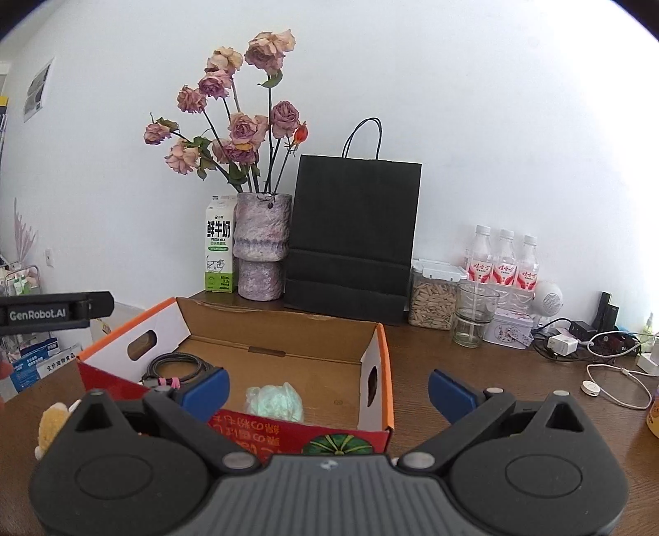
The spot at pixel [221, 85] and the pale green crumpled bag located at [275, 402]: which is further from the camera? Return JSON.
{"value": "spot at pixel [221, 85]"}
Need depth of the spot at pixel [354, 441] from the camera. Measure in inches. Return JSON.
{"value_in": 8.7}
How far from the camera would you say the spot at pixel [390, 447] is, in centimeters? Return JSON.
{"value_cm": 29.2}
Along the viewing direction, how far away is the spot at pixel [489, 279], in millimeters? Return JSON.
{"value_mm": 609}
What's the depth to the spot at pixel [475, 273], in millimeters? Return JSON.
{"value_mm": 601}
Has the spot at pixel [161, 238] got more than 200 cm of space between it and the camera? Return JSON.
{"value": false}
